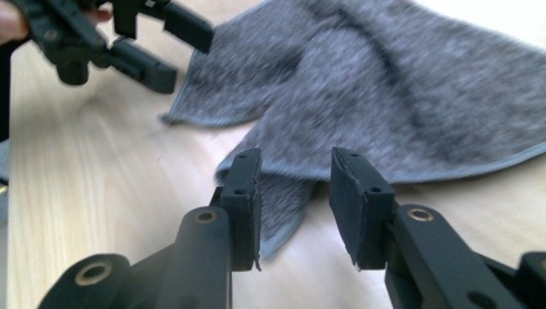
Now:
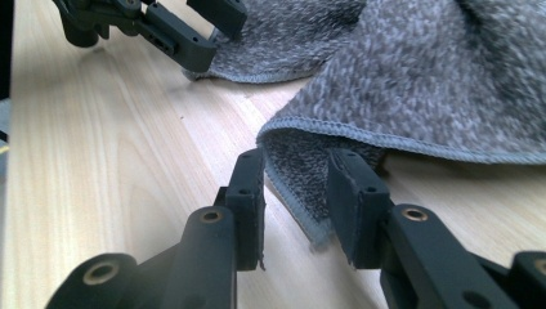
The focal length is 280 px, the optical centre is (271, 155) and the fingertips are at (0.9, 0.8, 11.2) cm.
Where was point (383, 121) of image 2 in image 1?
[311, 154]
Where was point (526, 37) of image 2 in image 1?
[425, 77]
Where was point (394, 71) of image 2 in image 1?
[318, 114]
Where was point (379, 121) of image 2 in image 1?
[307, 155]
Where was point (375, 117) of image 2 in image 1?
[304, 152]
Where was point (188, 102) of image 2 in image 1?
[165, 144]
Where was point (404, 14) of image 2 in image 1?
[332, 63]
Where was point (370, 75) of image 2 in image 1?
[299, 119]
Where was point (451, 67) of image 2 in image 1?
[372, 103]
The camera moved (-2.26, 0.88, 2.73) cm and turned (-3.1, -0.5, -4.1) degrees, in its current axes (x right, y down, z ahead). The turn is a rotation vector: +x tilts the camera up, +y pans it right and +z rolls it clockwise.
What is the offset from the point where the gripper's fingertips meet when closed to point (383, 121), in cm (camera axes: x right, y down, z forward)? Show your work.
In image 1: (311, 154)
Lens distortion: small
Corrected for the turn = (311, 154) rotated by (3.1, 0.5, 4.1) degrees = (314, 142)
Parallax in x = 314 − 383 = -69 px
Pixels from centre = 314 − 271 = 43 px
Depth = (focal length × move right − pixels from centre × move ahead) / parallax = (280 × (-2.26) − 43 × 2.73) / (-69) = (-632.8 − 117.39) / (-69) = -750.19 / (-69) = 10.9 cm
Right of the camera = (x − centre x) × depth / focal length = (383 − 271) × 10.9 / 280 = 4.4 cm
Down from the camera = (y − centre y) × depth / focal length = (121 − 155) × 10.9 / 280 = -1.3 cm
Offset = (right, down, depth) − fingertips = (4.4, -1.3, 10.9) − (0.9, 0.8, 11.2) = (3.5, -2.1, -0.3) cm
Between the fingers? no
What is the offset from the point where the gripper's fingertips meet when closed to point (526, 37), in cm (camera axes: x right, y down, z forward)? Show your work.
In image 1: (425, 77)
Lens distortion: small
Corrected for the turn = (425, 77) rotated by (3.1, 0.5, 4.1) degrees = (437, 72)
Parallax in x = 437 − 526 = -89 px
Pixels from centre = 437 − 271 = 166 px
Depth = (focal length × move right − pixels from centre × move ahead) / parallax = (280 × (-2.26) − 166 × 2.73) / (-89) = (-632.8 − 453.18) / (-89) = -1085.98 / (-89) = 12.2 cm
Right of the camera = (x − centre x) × depth / focal length = (526 − 271) × 12.2 / 280 = 11.1 cm
Down from the camera = (y − centre y) × depth / focal length = (37 − 155) × 12.2 / 280 = -5.1 cm
Offset = (right, down, depth) − fingertips = (11.1, -5.1, 12.2) − (0.9, 0.8, 11.2) = (10.2, -5.9, 1.0) cm
Between the fingers? no
